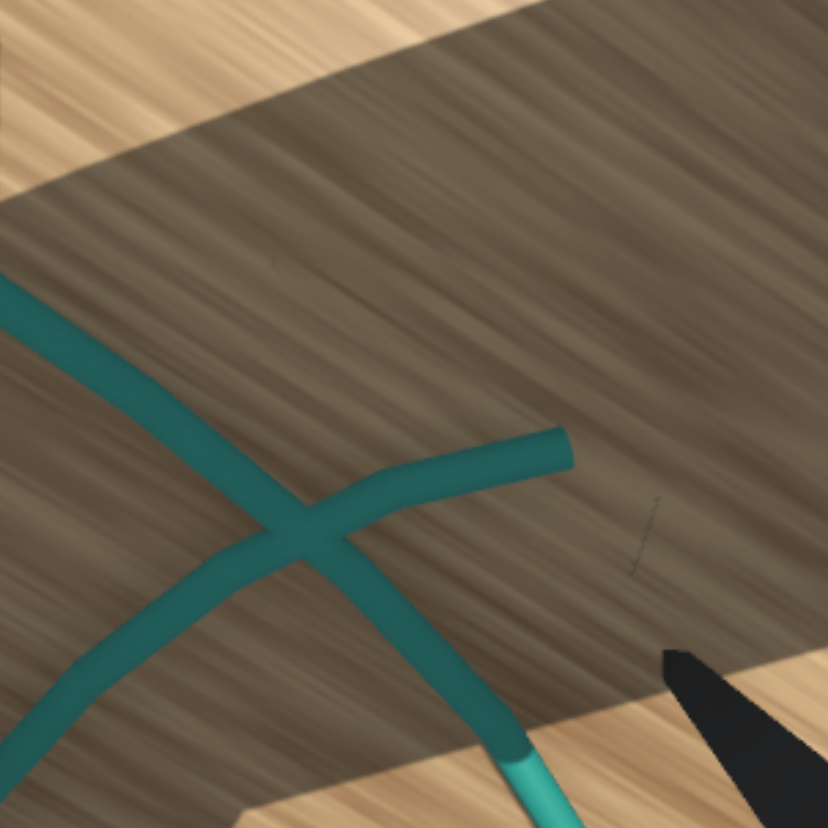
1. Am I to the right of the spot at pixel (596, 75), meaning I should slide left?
Nope.
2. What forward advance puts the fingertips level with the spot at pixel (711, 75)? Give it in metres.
Roughly 0.006 m.
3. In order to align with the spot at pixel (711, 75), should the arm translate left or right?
Right.
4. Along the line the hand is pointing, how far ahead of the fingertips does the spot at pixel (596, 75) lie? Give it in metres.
Roughly 0.005 m.
